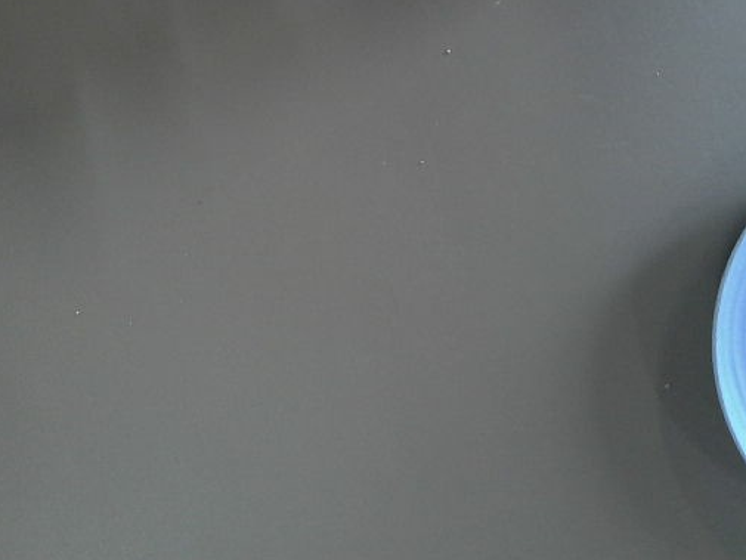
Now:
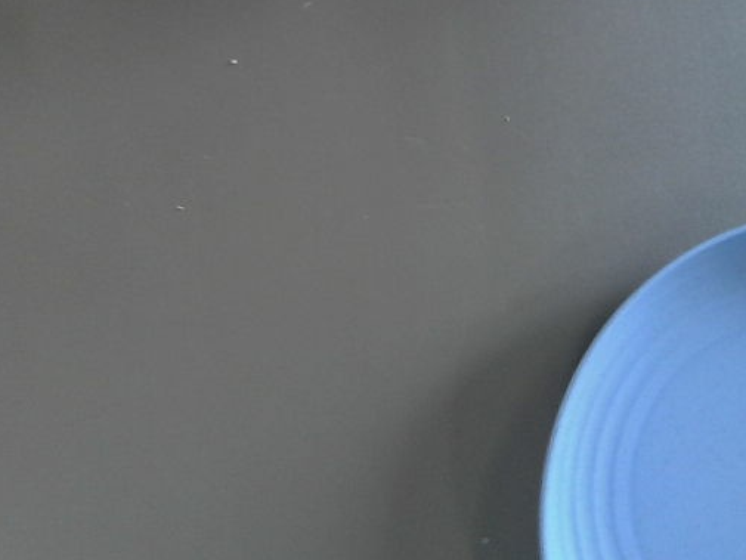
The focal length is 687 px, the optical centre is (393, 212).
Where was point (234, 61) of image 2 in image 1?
[448, 50]
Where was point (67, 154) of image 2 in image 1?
[336, 130]
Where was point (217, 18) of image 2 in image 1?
[433, 20]
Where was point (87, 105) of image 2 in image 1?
[347, 94]
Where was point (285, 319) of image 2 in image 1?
[503, 237]
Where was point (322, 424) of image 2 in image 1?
[537, 311]
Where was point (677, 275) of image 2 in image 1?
out of view
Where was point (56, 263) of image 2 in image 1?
[338, 209]
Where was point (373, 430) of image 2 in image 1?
[574, 313]
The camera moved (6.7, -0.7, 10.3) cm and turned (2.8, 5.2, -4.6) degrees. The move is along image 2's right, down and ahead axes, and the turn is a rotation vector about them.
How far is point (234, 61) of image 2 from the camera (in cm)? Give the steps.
Same point in image 1: (448, 50)
Lens distortion: small
Corrected for the turn = (448, 50) rotated by (-2.8, -5.2, 4.6) degrees = (397, 88)
Shift in x = 397 - 234 = 163 px
Pixels from centre = 397 - 393 = 4 px
Depth = (focal length * move right - pixels from centre * move ahead) / shift = (687 * 6.7 - 4 * 10.3) / 163 = (4602.9 - 41.2) / 163 = 4561.7 / 163 = 28.0 cm
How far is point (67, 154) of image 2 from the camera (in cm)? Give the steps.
Same point in image 1: (336, 130)
Lens distortion: small
Corrected for the turn = (336, 130) rotated by (-2.8, -5.2, 4.6) degrees = (279, 156)
Shift in x = 279 - 67 = 212 px
Pixels from centre = 279 - 393 = -114 px
Depth = (focal length * move right - pixels from centre * move ahead) / shift = (687 * 6.7 - (-114) * 10.3) / 212 = (4602.9 - (-1174.2)) / 212 = 5777.1 / 212 = 27.3 cm
